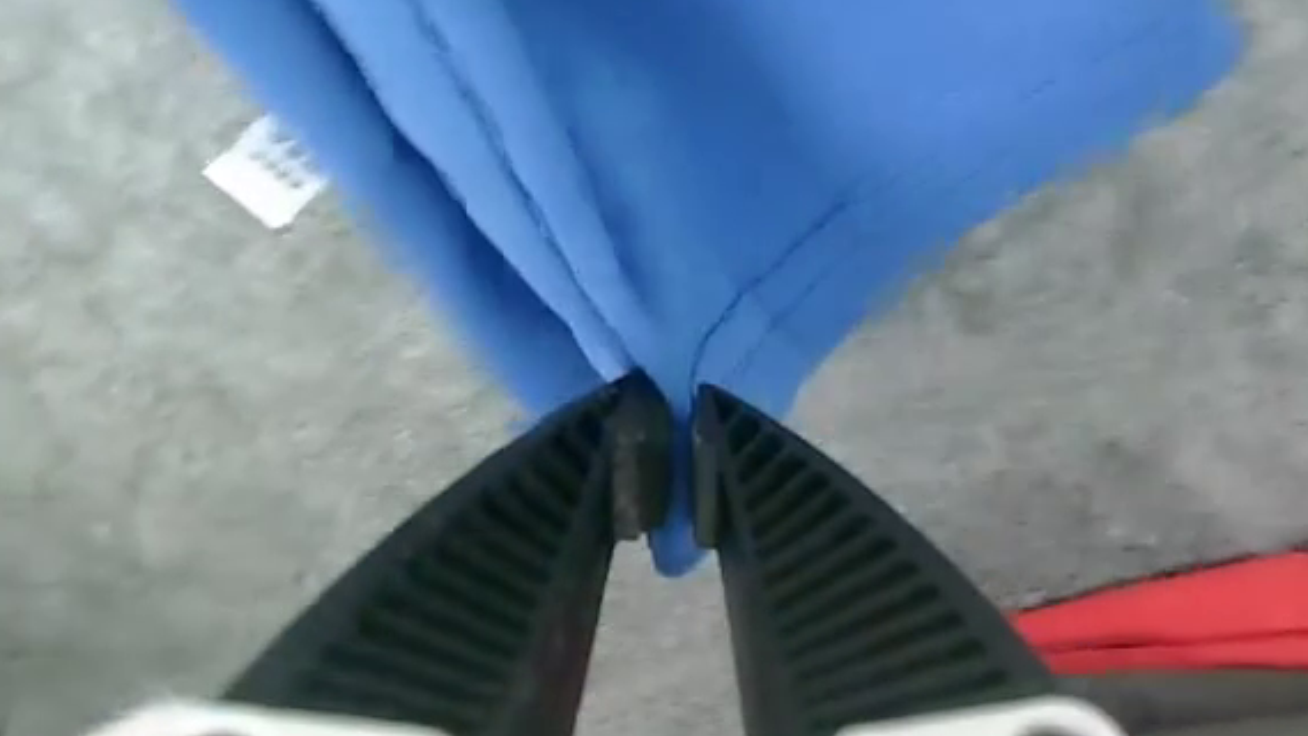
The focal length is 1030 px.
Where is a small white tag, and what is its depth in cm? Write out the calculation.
Location: (267, 169)
Opposite edges: (239, 203), (297, 144)
Size in pixels = √((297 − 239)² + (203 − 144)²) = 83 px
True size ≈ 1.5 cm
Depth = focal length × true size ÷ size in pixels = 1030 × 1.5 ÷ 83 = 18.6 cm
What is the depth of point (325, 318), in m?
0.188
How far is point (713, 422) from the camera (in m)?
0.125
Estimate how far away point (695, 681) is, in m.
0.228
